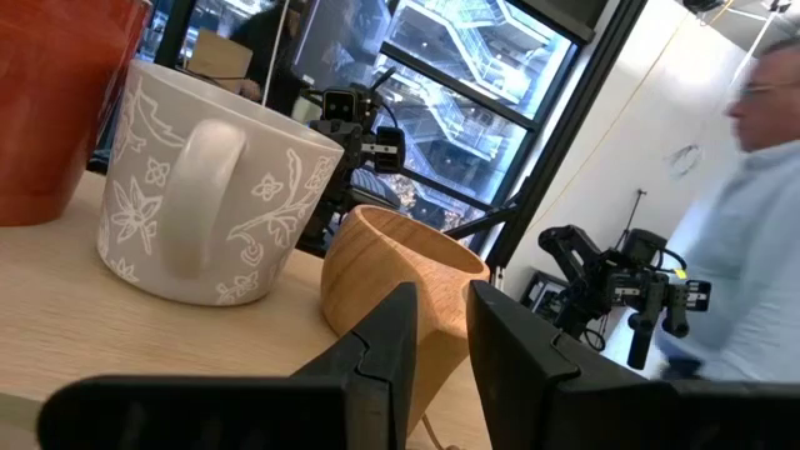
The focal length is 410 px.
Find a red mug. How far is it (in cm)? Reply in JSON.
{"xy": [68, 38], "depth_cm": 16.2}
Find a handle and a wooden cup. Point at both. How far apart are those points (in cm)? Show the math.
Handle: pixel (201, 173), depth ≈ 14.9 cm
Wooden cup: pixel (388, 251), depth ≈ 19.8 cm
Difference in the image plane ≈ 7.4 cm
Depth difference = 19.8 − 14.9 = 4.9 cm
Distance = √(difference in the image plane² + depth difference²) = √(7.4² + 4.9²) = 8.9 cm
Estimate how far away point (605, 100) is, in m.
3.030
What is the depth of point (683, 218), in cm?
323.6
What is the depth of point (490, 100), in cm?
334.3
